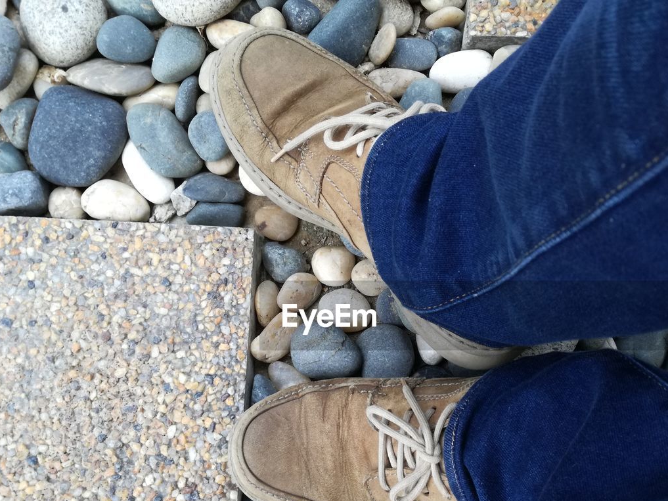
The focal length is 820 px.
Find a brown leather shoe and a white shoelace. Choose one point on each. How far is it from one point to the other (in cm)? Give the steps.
Brown leather shoe: at (355, 457), depth ~ 57.9 cm
White shoelace: at (358, 126), depth ~ 56.8 cm
Gap across the image ~ 23.3 cm
Depth gap = 57.9 - 56.8 = 1.1 cm
Distance = sqrt(gap across the image**2 + depth gap**2) = sqrt(23.3**2 + 1.1**2) = 23.3 cm
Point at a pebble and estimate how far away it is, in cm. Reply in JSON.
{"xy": [76, 136], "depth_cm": 62.8}
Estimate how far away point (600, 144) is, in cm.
34.4
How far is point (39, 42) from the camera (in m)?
0.645
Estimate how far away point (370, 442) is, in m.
0.575
